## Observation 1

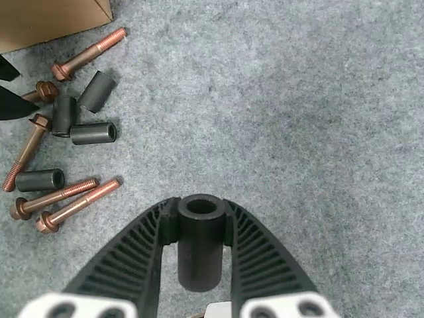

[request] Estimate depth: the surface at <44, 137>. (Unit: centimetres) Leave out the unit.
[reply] 27.3
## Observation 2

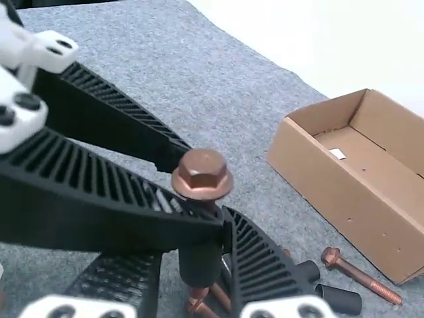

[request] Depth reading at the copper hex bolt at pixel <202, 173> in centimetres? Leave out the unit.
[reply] 11.1
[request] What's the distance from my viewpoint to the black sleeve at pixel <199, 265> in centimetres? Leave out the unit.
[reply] 12.7
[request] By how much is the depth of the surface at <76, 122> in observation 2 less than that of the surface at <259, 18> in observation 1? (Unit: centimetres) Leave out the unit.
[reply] 15.0
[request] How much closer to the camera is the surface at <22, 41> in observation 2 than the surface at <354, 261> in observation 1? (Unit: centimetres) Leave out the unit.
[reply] 14.1
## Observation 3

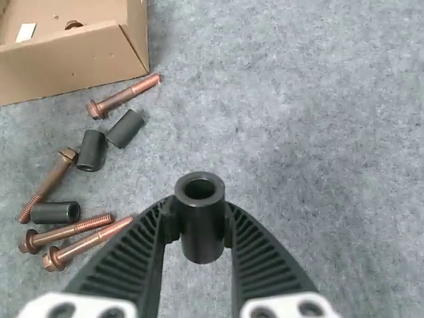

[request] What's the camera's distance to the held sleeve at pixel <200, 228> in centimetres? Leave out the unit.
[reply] 11.6
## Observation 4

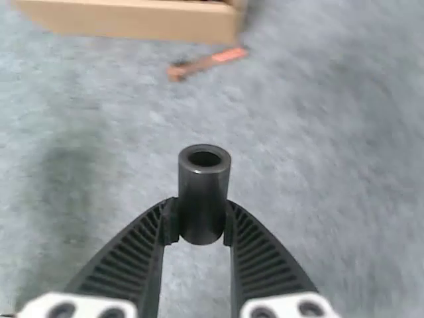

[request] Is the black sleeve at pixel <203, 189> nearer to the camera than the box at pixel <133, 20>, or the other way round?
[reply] black sleeve
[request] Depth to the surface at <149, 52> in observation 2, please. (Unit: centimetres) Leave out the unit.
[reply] 50.6
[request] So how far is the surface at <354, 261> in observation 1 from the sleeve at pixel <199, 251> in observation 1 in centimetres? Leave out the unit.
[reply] 16.7
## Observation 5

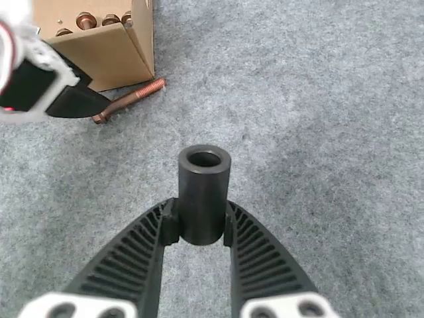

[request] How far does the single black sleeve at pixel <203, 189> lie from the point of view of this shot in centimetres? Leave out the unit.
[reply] 10.9
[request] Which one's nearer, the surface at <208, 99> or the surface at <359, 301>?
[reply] surface at <359, 301>
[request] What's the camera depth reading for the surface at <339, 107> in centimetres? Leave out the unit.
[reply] 24.9
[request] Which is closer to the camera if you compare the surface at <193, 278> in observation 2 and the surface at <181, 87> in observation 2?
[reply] surface at <193, 278> in observation 2
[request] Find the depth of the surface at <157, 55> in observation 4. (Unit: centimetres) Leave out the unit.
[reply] 28.9
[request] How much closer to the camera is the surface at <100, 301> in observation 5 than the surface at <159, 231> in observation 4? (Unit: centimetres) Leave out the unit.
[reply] 3.4
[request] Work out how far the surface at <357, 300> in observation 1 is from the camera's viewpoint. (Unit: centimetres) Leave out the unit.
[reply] 23.1
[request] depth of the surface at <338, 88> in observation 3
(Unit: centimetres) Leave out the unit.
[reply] 26.2
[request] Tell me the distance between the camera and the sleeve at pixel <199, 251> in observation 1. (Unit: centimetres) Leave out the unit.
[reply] 12.4
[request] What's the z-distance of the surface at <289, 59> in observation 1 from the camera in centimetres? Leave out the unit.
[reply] 26.1
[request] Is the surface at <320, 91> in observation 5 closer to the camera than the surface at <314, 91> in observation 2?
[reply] Yes
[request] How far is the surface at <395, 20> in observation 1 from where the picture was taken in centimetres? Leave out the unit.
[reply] 25.6
